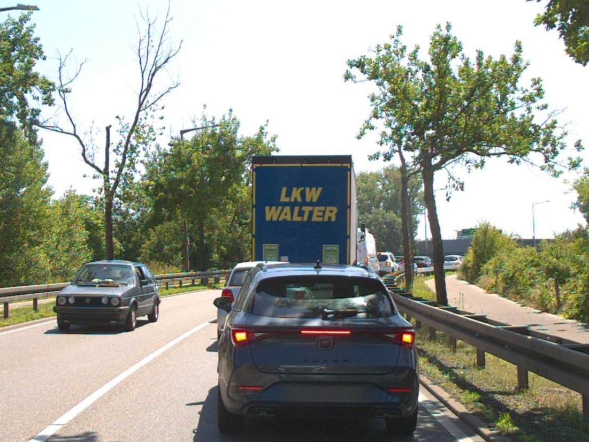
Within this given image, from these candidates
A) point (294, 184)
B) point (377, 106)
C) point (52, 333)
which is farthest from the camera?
point (294, 184)

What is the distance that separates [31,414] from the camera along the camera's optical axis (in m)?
8.18

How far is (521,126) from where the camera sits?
63.3ft

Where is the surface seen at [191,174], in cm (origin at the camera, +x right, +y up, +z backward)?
(-496, 212, -4159)

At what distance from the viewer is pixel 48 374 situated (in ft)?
36.4

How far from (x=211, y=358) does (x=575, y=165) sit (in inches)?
409

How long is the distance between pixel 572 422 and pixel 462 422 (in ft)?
3.85

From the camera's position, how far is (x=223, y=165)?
140 ft

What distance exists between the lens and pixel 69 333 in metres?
17.1

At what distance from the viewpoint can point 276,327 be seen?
6704 millimetres

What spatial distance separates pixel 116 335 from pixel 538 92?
1063 cm

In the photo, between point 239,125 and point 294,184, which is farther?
point 239,125

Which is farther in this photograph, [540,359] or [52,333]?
[52,333]

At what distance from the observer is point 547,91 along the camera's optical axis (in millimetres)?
20649

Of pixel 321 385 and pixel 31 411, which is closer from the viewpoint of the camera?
pixel 321 385

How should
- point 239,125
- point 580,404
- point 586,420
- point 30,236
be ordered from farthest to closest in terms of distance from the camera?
point 239,125
point 30,236
point 580,404
point 586,420

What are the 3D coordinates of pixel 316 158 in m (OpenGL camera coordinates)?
(0.55, 1.54, -22.37)

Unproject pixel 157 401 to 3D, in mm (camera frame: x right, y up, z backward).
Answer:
(-1479, -1855, -9170)

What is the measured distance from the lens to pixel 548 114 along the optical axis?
18.7 m

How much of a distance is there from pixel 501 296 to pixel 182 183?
60.2 feet

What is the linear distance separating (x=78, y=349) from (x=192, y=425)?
7.00 m

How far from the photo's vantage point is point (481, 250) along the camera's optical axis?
3965 cm

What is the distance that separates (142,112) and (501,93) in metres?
15.4
